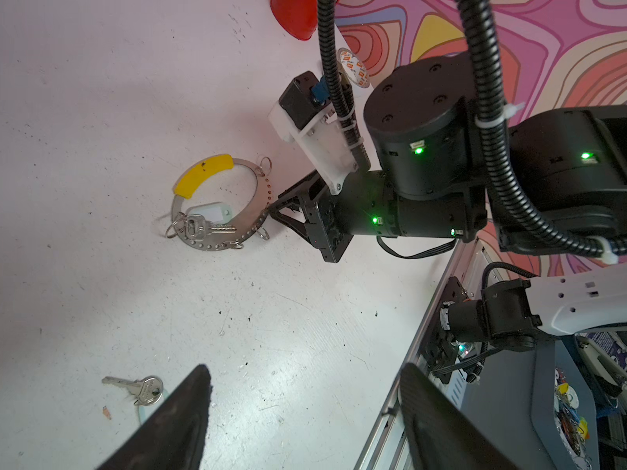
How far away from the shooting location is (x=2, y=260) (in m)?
0.180

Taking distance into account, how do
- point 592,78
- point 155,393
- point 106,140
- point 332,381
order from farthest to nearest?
1. point 592,78
2. point 332,381
3. point 106,140
4. point 155,393

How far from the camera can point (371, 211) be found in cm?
22.5

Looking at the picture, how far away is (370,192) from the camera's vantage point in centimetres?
22.3

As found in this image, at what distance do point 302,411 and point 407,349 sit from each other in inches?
7.88

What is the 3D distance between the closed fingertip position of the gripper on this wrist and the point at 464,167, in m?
0.151

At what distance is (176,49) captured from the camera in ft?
1.052

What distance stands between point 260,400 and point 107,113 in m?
0.301

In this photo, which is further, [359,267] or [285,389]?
[359,267]

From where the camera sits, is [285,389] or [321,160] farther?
[285,389]

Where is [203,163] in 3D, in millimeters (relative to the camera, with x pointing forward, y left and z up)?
(290, 123, 75)

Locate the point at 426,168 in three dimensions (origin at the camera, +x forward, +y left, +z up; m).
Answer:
(0.160, -0.068, 0.038)

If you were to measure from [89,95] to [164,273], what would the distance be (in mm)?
178

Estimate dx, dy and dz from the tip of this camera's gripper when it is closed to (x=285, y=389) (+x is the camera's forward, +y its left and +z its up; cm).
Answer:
(18.0, 2.5, -10.0)

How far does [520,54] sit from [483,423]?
2.069ft

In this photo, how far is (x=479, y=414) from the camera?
1.506 feet

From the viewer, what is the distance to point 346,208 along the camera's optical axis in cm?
23.8

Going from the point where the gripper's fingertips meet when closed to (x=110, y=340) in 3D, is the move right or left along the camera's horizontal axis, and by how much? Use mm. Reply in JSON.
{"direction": "left", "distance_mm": 156}

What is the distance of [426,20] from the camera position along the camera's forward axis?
0.566 meters

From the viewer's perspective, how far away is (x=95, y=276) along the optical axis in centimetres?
20.8

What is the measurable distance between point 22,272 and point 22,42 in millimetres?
198

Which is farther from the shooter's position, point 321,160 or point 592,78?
point 592,78

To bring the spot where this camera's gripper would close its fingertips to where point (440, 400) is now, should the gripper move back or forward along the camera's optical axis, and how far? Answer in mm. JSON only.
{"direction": "back", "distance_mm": 18}

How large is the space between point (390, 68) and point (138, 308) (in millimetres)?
699

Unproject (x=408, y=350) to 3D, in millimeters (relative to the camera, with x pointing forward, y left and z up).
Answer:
(407, -144, -163)

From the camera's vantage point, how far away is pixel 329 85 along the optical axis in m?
0.189

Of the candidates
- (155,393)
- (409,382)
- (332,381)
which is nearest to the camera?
(409,382)
